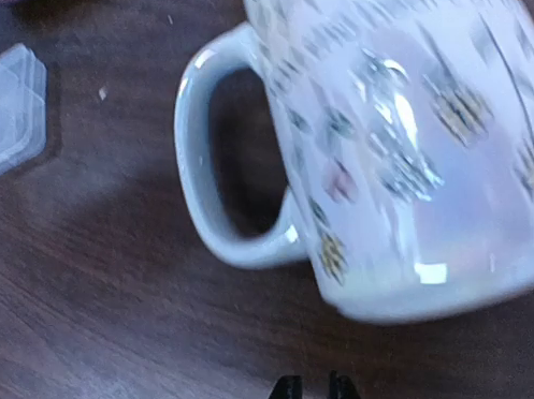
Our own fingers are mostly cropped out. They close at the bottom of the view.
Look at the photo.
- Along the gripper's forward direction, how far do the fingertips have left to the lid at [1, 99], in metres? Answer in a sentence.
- Counting only the direction the gripper points, the lid at [1, 99] is ahead of the jaw tips by 0.094 metres.
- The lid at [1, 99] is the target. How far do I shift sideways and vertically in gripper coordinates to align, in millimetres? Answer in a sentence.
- The alignment correction needed for the lid at [1, 99] in the gripper's frame is 173 millimetres to the left and 77 millimetres up.
